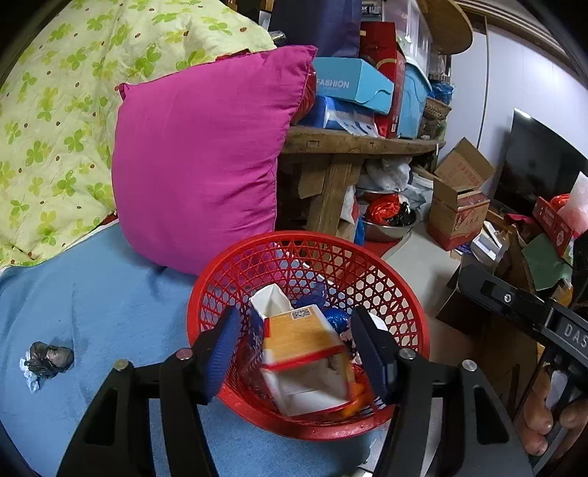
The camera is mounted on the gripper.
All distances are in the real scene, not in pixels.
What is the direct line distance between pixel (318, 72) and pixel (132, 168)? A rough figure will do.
Roughly 45 centimeters
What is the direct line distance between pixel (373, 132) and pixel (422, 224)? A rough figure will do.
Roughly 131 centimeters
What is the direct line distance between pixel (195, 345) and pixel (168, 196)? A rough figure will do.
Roughly 25 centimeters
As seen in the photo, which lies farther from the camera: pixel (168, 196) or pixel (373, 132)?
Pixel (373, 132)
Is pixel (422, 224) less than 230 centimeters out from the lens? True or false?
True
